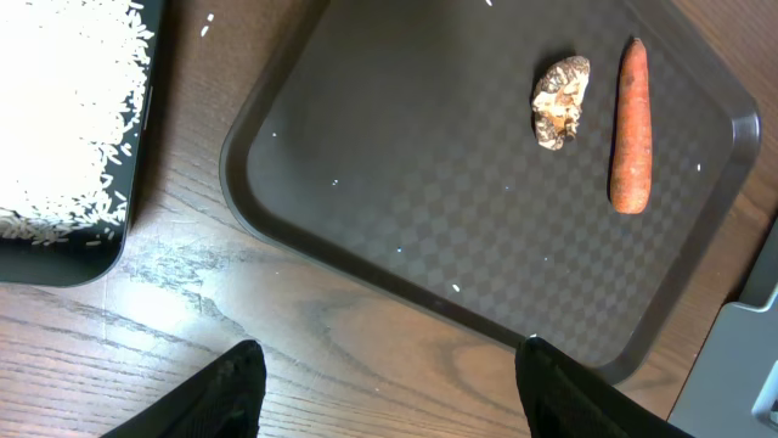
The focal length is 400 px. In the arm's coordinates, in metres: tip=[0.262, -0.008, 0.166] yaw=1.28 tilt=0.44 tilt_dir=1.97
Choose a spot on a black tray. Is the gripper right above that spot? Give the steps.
Black tray: at (390, 174)
Going straight down, the gripper lands at: (298, 225)
Offset right in the image ≈ 0.062 m
Offset up in the image ≈ 0.032 m
Image right, in the arm's axes = (cos(yaw), sin(yaw)) = (cos(1.28), sin(1.28)) = (0.287, 0.958)
Image up, in the arm's axes = (-sin(yaw), cos(yaw)) = (-0.958, 0.287)
Move = offset right × image right + offset up × image up = 0.062 × (0.287, 0.958) + 0.032 × (-0.958, 0.287) = (-0.013, 0.069) m
New position = tip + move = (0.262, -0.008) + (-0.013, 0.069) = (0.249, 0.061) m
Distance to move = √((-0.013)² + 0.069²) = 0.070 m
Lined up (within 0.02 m)? 0.070 ≥ 0.02, so no
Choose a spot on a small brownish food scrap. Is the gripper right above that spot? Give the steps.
Small brownish food scrap: at (557, 97)
Going straight down, the gripper lands at: (298, 225)
Offset right in the image ≈ 0.180 m
Offset up in the image ≈ 0.086 m
Image right, in the arm's axes = (cos(yaw), sin(yaw)) = (cos(1.28), sin(1.28)) = (0.287, 0.958)
Image up, in the arm's axes = (-sin(yaw), cos(yaw)) = (-0.958, 0.287)
Move = offset right × image right + offset up × image up = 0.180 × (0.287, 0.958) + 0.086 × (-0.958, 0.287) = (-0.031, 0.197) m
New position = tip + move = (0.262, -0.008) + (-0.031, 0.197) = (0.231, 0.189) m
Distance to move = √((-0.031)² + 0.197²) = 0.199 m
Lined up (within 0.02 m)? 0.199 ≥ 0.02, so no
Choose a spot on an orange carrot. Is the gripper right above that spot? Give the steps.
Orange carrot: at (630, 170)
Going straight down, the gripper lands at: (298, 225)
Offset right in the image ≈ 0.258 m
Offset up in the image ≈ 0.034 m
Image right, in the arm's axes = (cos(yaw), sin(yaw)) = (cos(1.28), sin(1.28)) = (0.287, 0.958)
Image up, in the arm's axes = (-sin(yaw), cos(yaw)) = (-0.958, 0.287)
Move = offset right × image right + offset up × image up = 0.258 × (0.287, 0.958) + 0.034 × (-0.958, 0.287) = (0.041, 0.257) m
New position = tip + move = (0.262, -0.008) + (0.041, 0.257) = (0.303, 0.249) m
Distance to move = √(0.041² + 0.257²) = 0.260 m
Lined up (within 0.02 m)? 0.260 ≥ 0.02, so no
